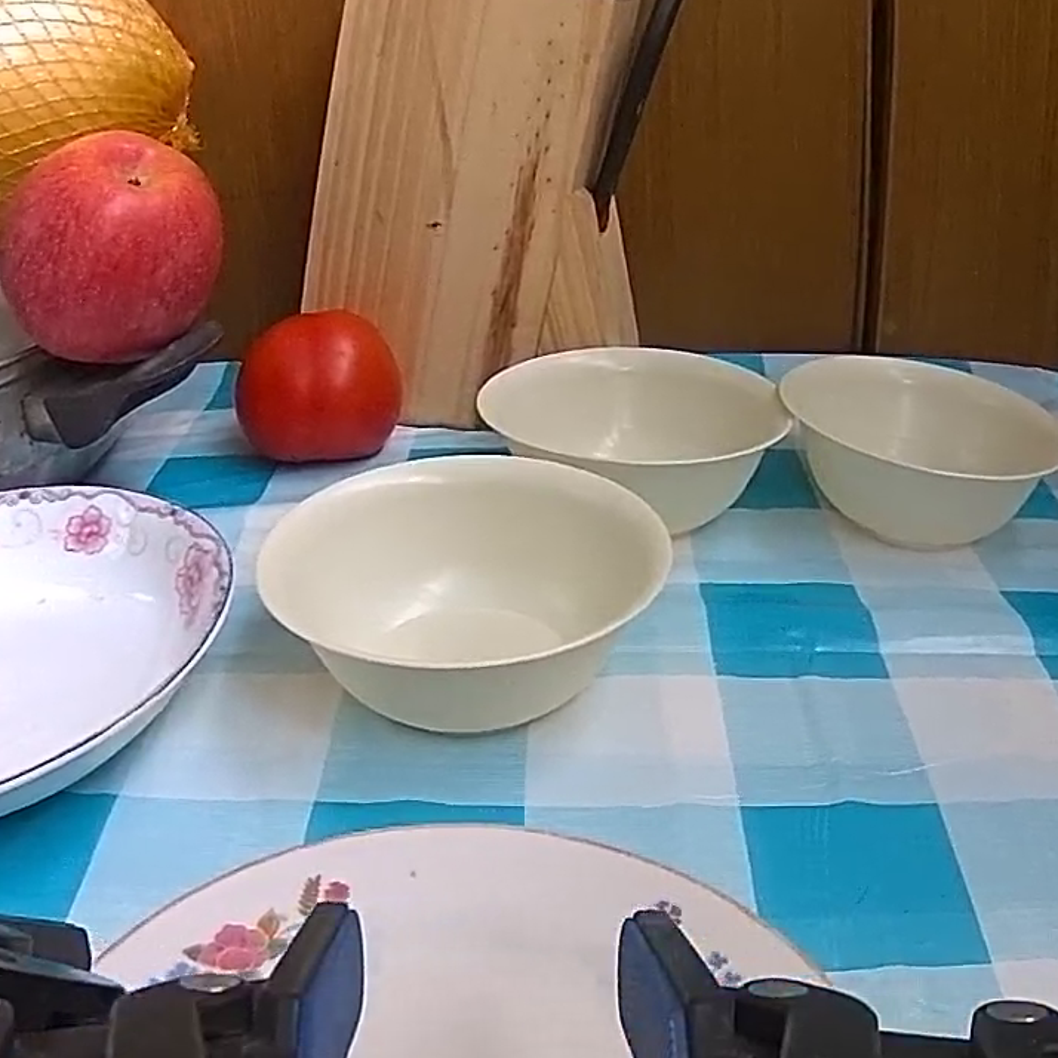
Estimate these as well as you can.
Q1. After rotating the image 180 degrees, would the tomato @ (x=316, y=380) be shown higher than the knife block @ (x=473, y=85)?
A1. yes

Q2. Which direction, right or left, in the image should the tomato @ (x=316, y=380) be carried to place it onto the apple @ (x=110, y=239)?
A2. left

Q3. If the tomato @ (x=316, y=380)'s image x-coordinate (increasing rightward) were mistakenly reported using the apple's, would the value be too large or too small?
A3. too small

